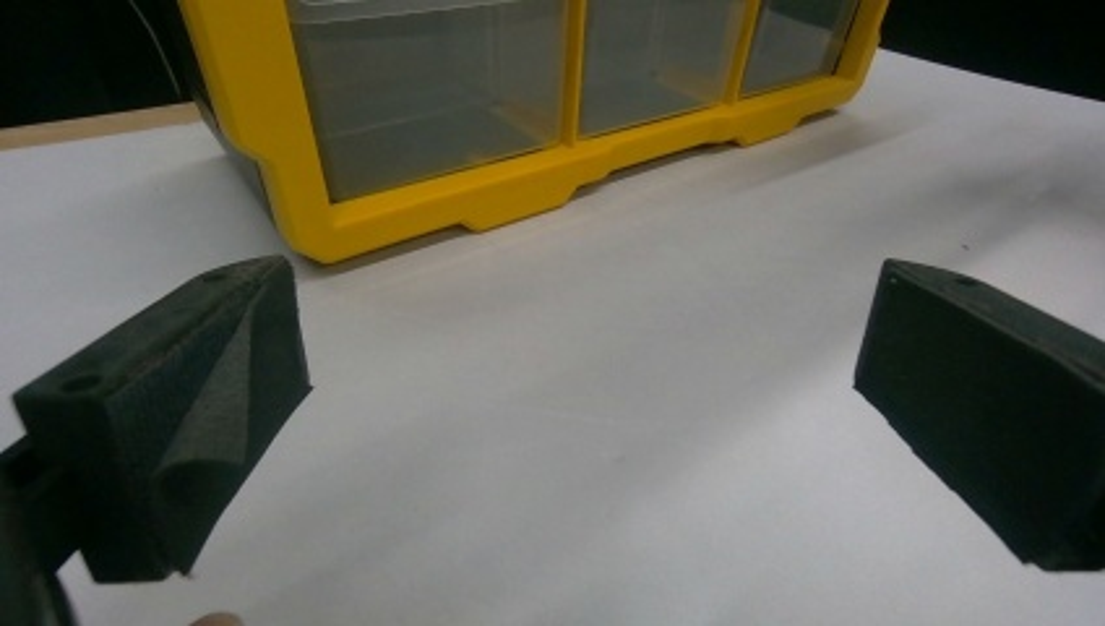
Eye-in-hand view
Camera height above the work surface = 135mm.
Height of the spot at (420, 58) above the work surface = 75mm.
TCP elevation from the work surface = 71mm.
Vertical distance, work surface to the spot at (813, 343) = 0mm.
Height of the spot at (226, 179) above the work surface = 0mm.
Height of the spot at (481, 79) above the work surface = 64mm.
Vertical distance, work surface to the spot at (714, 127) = 19mm.
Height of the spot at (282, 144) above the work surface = 57mm.
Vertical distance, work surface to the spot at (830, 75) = 28mm.
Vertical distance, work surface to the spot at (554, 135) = 32mm.
